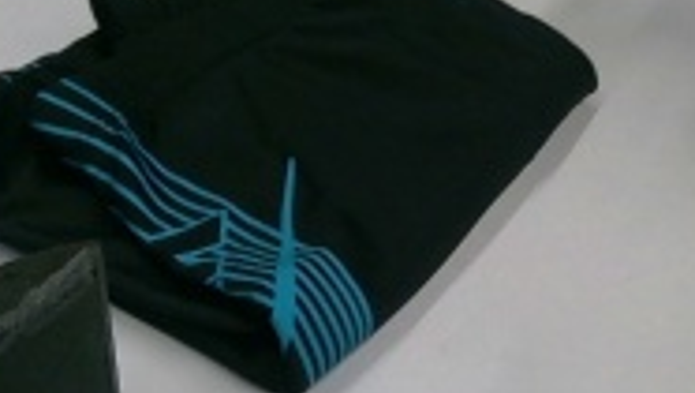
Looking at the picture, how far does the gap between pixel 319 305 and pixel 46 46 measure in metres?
0.194

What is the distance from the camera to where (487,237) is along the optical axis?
0.282 metres

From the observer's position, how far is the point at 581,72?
323 mm

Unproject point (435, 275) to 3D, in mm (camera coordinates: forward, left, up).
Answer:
(268, -30, -26)

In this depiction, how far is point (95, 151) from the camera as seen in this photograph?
0.886ft

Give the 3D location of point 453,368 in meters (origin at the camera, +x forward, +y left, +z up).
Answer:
(0.240, -0.032, -0.052)

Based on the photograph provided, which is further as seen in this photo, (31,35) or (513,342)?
(31,35)

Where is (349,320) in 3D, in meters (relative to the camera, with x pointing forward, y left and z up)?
(0.232, -0.001, -0.035)

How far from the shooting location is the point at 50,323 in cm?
7.8

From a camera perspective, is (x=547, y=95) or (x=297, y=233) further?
(x=547, y=95)

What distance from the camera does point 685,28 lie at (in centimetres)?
39.7

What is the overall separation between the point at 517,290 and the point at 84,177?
0.471 ft

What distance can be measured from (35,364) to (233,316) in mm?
164

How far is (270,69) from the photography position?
31.8cm

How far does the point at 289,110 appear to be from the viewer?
301mm

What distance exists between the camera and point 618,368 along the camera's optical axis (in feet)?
0.795

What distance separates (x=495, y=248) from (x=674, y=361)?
70 mm

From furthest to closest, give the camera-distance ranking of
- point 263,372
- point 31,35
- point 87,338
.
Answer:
point 31,35, point 263,372, point 87,338

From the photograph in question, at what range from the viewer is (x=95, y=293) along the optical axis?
8.5 centimetres

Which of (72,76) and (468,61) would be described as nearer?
(72,76)

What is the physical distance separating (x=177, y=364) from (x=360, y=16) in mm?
165

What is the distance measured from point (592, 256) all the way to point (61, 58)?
8.20 inches

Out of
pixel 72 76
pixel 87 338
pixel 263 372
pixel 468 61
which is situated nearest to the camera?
pixel 87 338
